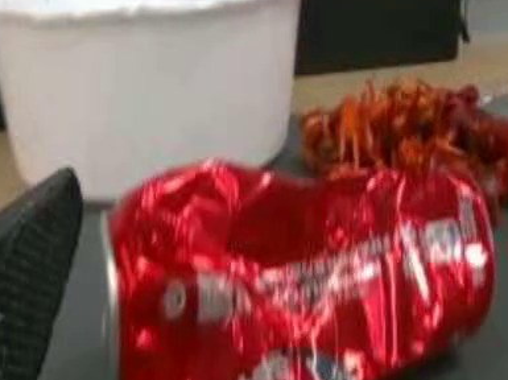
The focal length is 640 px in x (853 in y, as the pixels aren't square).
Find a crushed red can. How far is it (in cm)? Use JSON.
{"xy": [271, 297], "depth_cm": 21.2}
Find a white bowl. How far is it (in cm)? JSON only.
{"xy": [143, 75], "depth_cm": 35.0}
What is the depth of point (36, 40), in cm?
34.9
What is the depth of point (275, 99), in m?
0.416
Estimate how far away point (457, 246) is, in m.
0.218
